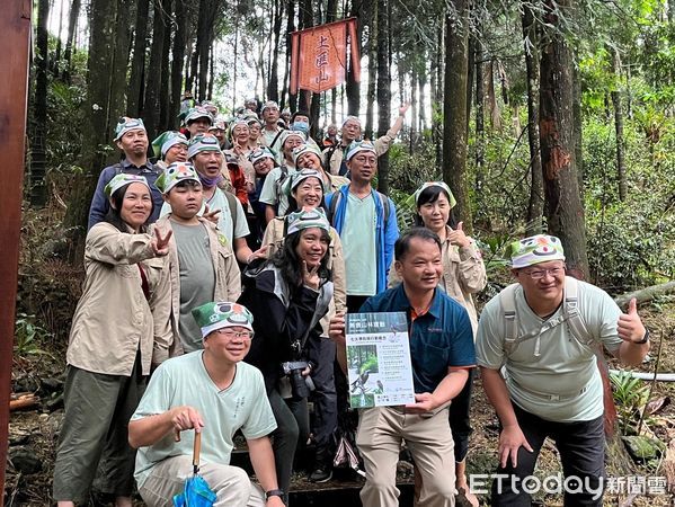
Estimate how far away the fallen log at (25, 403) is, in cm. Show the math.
Opposite edges: (9, 404), (38, 398)
Physical span ≈ 28.4 cm
Span in the image = √((38 − 9)² + (404 − 398)²) = 30 px
Focal length ≈ 580 px
Distance from the camera = focal length × physical span ÷ span in the image = 580 × 28.4 ÷ 30 = 549.1 cm
